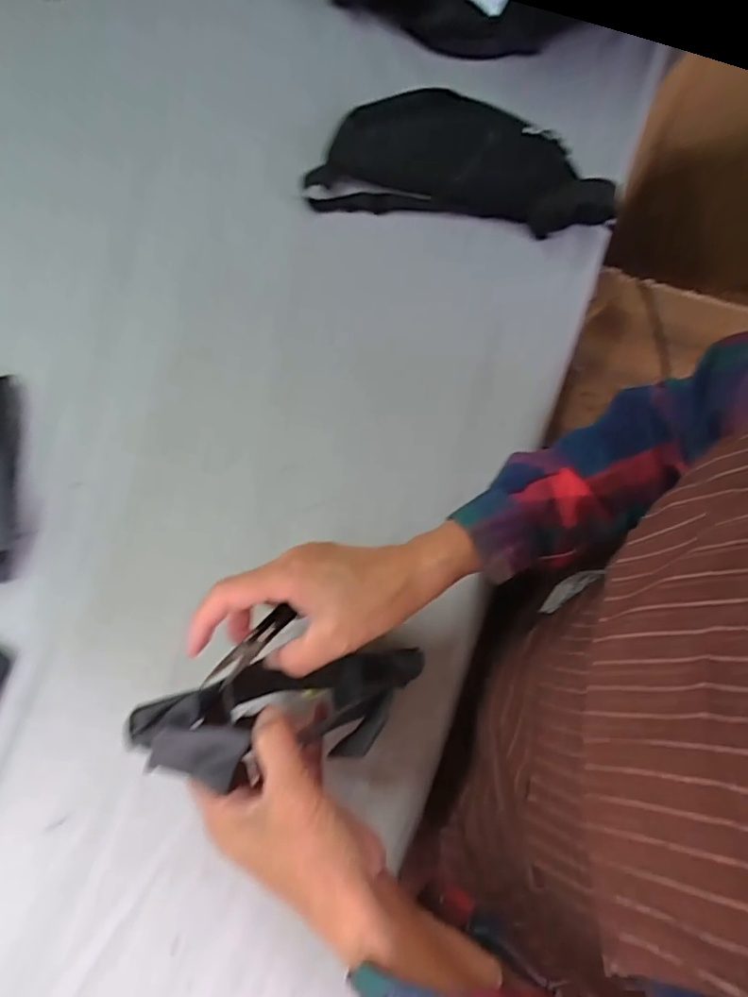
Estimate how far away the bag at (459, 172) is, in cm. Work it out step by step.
Endpoints: (304, 176), (616, 214)
Physical size ~ 34.5 cm
Apparent size = sqrt((616 - 304)**2 + (214 - 176)**2) = 314 px
Focal length ~ 530 px
Depth = focal length * physical size / apparent size = 530 * 34.5 / 314 = 58.2 cm
